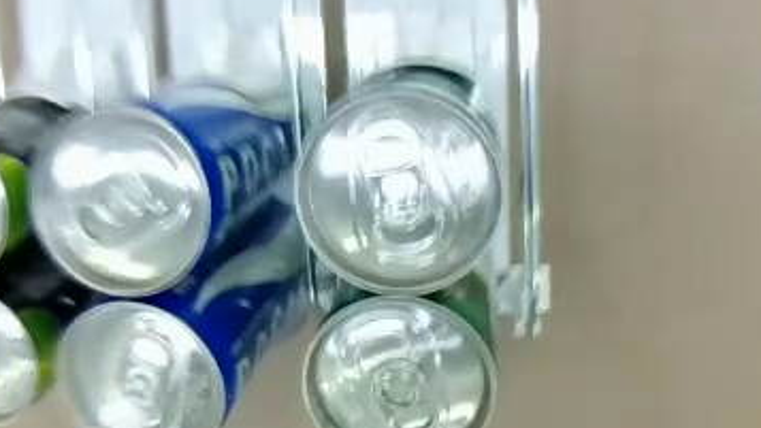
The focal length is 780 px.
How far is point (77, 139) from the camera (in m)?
0.185
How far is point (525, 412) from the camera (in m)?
0.360
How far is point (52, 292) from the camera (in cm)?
24.4
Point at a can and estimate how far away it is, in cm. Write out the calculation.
Position in the image: (399, 194)
Edge pixels: (356, 88), (446, 284)
Size in pixels = √((446 − 356)² + (284 − 88)²) = 216 px
True size ≈ 5.1 cm
Depth = focal length × true size / size in pixels = 780 × 5.1 / 216 = 18.4 cm
